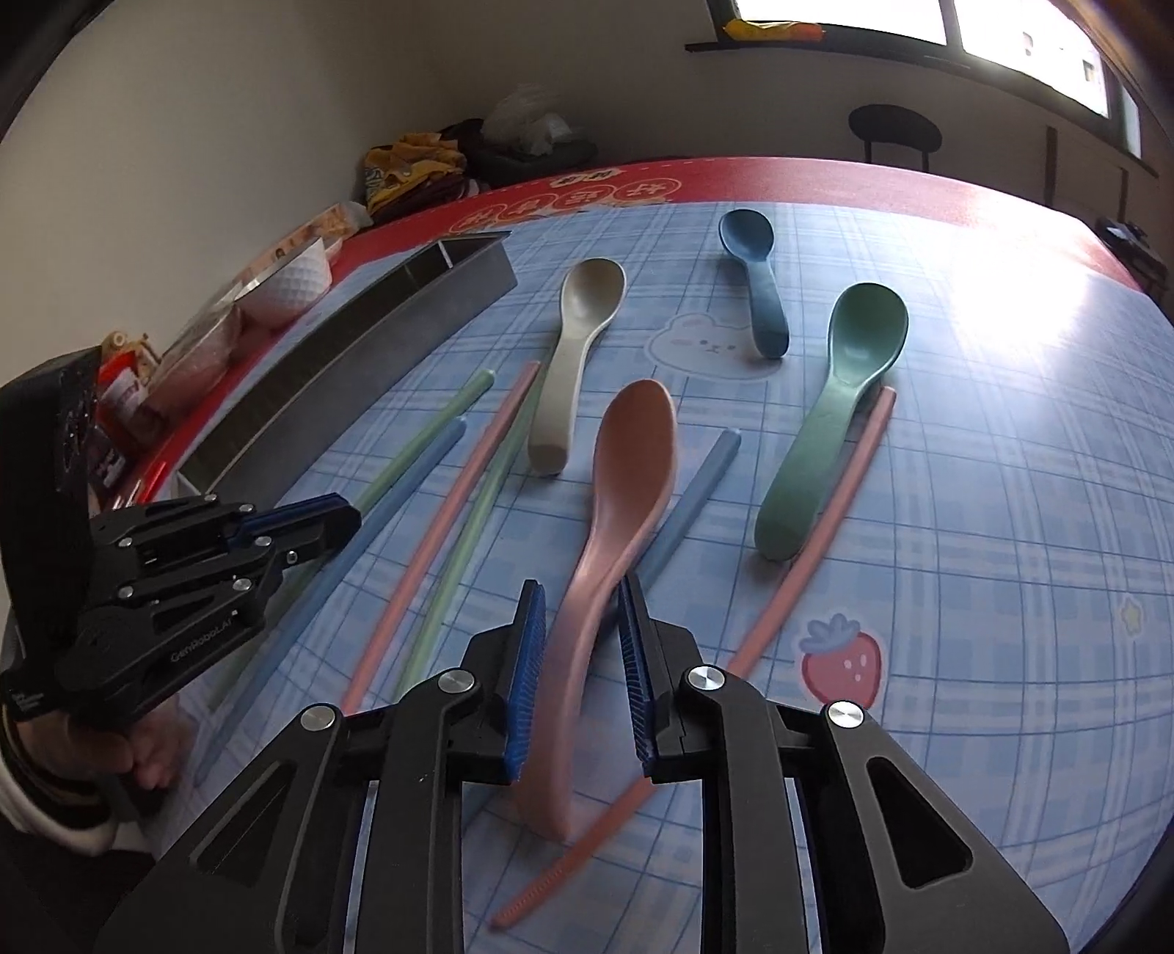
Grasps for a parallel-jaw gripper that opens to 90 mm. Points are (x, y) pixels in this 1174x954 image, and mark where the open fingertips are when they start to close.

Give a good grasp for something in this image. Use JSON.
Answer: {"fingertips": [[795, 387], [891, 421]]}

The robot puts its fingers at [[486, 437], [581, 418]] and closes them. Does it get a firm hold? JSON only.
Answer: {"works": false, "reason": "off_balance"}

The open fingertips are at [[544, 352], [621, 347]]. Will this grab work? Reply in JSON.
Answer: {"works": true}

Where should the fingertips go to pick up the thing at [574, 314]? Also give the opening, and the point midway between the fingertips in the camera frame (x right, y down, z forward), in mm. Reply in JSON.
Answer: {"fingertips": [[544, 356], [619, 350]], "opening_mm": 39, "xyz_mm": [1, -65, 213]}

